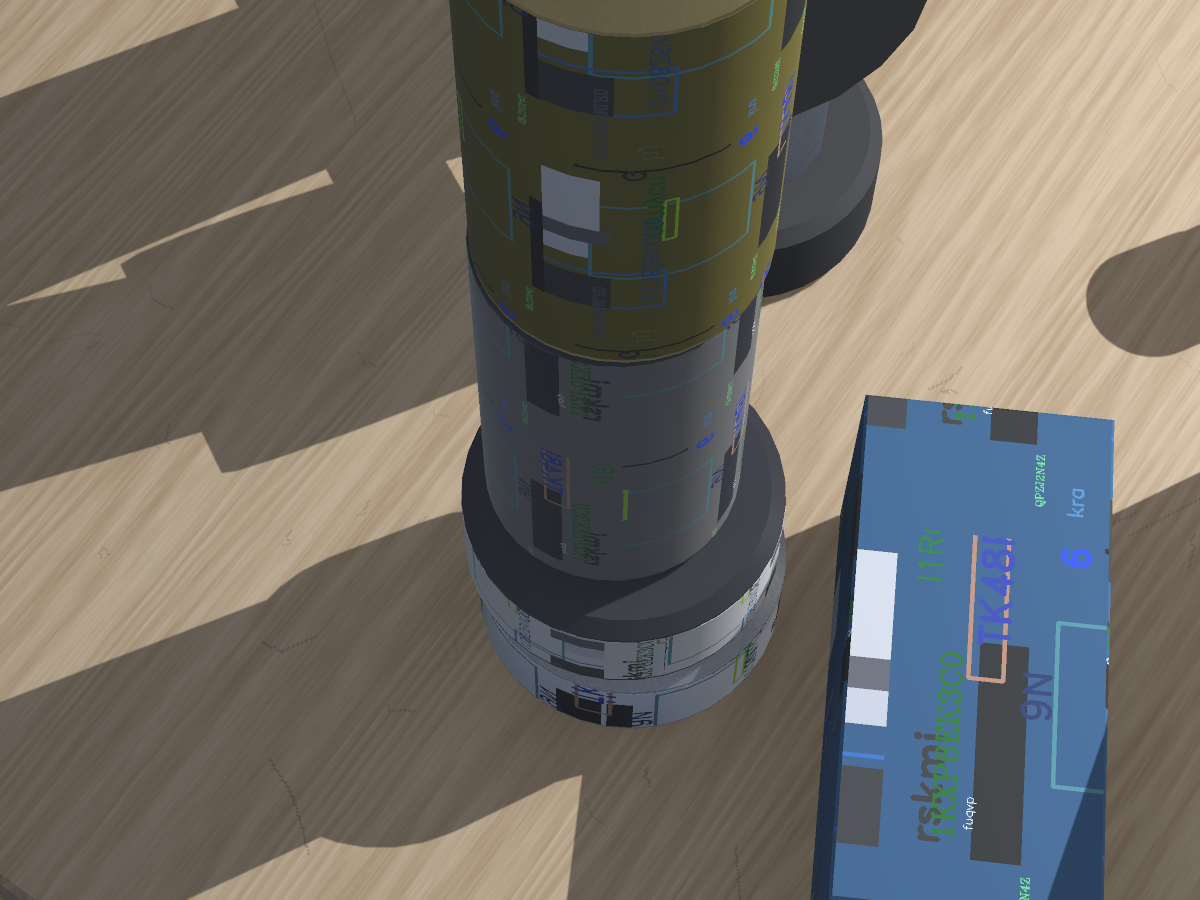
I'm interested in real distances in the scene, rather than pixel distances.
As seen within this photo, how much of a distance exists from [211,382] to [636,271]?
0.923 ft

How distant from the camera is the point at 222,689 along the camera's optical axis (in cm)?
69.4

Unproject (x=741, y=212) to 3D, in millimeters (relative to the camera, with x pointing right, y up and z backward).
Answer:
(27, 46, -482)

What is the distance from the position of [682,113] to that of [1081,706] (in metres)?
0.237

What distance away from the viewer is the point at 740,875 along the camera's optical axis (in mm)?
670

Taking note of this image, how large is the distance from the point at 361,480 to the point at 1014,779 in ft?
0.721

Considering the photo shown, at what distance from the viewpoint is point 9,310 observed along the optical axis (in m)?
0.748

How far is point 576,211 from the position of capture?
468 millimetres

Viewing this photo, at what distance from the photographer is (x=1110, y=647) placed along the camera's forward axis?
0.701 m

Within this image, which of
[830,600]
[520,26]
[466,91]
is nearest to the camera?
[520,26]

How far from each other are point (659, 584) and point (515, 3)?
0.242m

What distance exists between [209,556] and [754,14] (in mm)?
337

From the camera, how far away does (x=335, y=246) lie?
0.759 meters

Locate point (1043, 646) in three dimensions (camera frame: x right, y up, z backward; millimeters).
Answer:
(111, -49, -620)

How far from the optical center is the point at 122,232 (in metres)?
0.761

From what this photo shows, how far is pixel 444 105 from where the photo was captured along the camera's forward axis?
2.568 feet

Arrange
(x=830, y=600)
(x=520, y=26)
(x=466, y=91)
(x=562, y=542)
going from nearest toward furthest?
(x=520, y=26) → (x=466, y=91) → (x=562, y=542) → (x=830, y=600)

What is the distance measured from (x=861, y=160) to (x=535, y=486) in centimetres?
19.3

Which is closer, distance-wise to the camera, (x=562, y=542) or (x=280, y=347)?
(x=562, y=542)

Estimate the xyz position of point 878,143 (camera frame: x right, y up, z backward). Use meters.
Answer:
(0.083, 0.091, -0.739)

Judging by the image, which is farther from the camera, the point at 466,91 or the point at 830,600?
the point at 830,600

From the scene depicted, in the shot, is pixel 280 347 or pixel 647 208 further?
pixel 280 347

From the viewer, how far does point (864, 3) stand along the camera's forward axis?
64.3 cm
